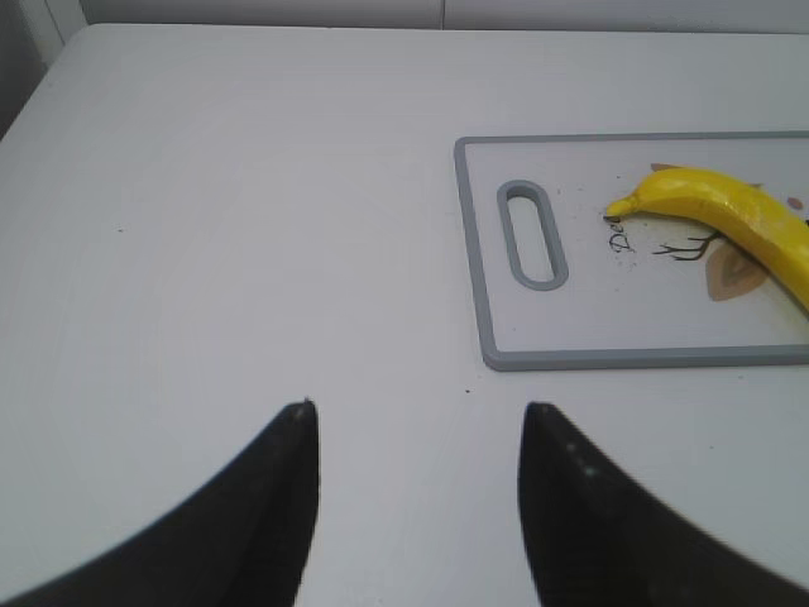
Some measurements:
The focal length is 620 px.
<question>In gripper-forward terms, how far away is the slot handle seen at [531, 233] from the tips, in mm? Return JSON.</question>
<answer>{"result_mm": 349}</answer>
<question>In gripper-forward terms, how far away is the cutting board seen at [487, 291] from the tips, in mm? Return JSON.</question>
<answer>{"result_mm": 295}</answer>
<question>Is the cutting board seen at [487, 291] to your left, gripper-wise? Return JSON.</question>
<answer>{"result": false}</answer>
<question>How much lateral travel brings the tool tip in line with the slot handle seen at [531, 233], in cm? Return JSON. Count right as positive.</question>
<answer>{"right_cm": 8.8}</answer>
